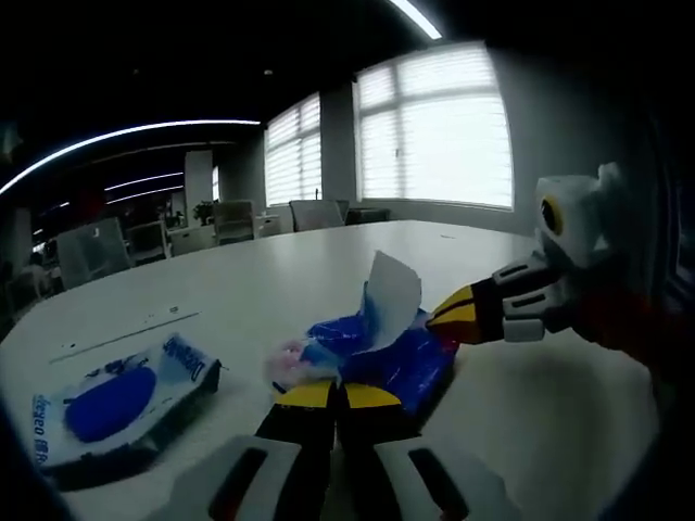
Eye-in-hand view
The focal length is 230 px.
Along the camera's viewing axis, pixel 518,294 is 5.7 in out.
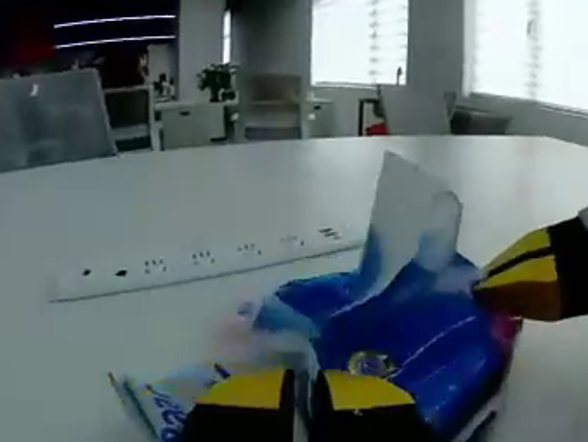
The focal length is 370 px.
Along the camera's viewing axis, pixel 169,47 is 211.3 in out.
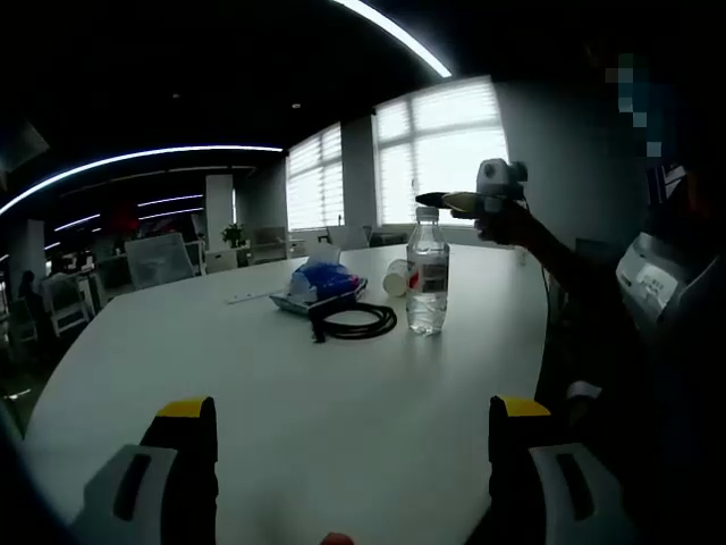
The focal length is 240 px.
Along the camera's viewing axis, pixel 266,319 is 15.6 in out.
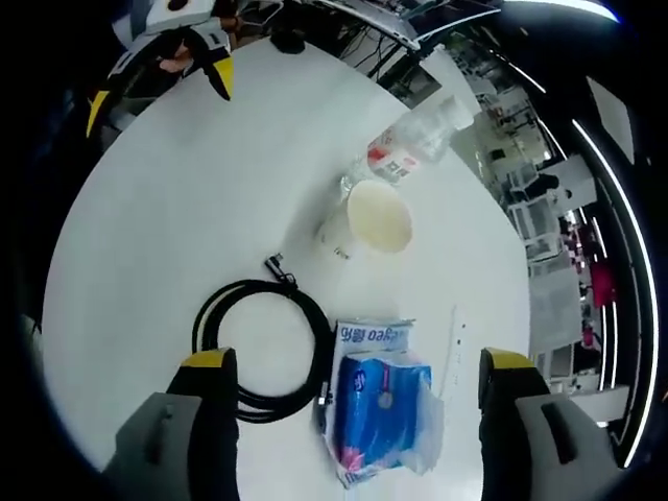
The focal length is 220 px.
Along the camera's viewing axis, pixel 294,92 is 10.9 in out.
